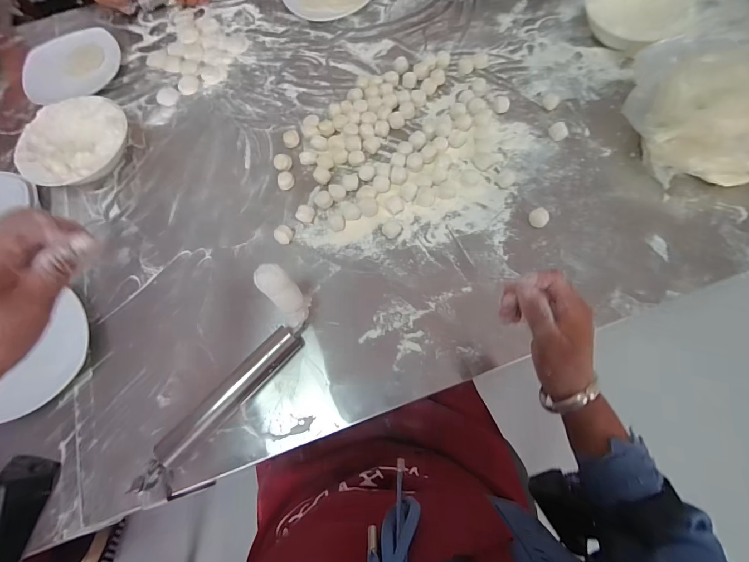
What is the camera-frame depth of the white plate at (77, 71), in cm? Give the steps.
Opposite edges: (22, 77), (121, 54)
Actual span across the view ≈ 18.9 cm
Span in pixels = √((121 - 22)² + (77 - 54)²) = 102 px
Focal length ≈ 380 px
Distance = focal length × actual span / span in pixels = 380 × 18.9 / 102 = 70.4 cm
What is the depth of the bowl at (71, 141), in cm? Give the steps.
Opposite edges: (16, 143), (126, 142)
Actual span across the view ≈ 17.5 cm
Span in pixels = √((126 - 16)² + (143 - 142)²) = 110 px
Distance = focal length × actual span / span in pixels = 380 × 17.5 / 110 = 60.5 cm
